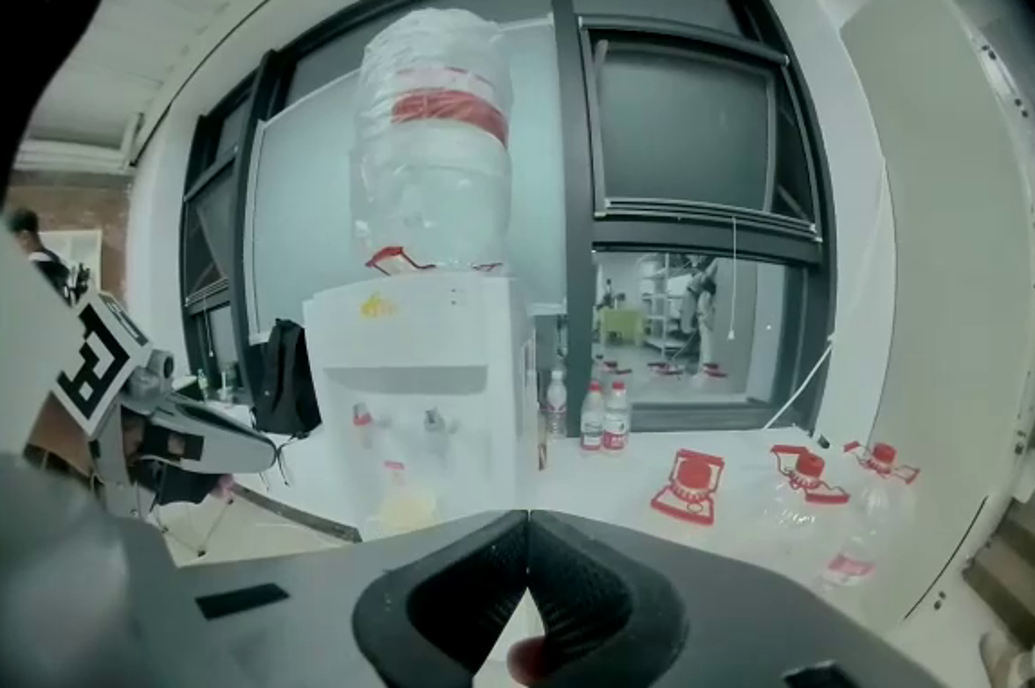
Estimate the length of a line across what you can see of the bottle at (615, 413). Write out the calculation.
Actual span: about 19.7 cm
Edge pixels: (615, 380), (615, 451)
Span in pixels = 451 - 380 = 71 px
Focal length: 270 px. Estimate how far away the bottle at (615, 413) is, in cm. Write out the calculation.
Distance from the camera = focal length * actual span / span in pixels = 270 * 19.7 / 71 = 74.9 cm
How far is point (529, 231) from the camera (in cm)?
81.7
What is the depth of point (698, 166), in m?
0.730
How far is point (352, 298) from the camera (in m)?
0.296
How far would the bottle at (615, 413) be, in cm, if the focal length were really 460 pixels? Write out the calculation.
Distance from the camera = focal length * actual span / span in pixels = 460 * 19.7 / 71 = 127.6 cm
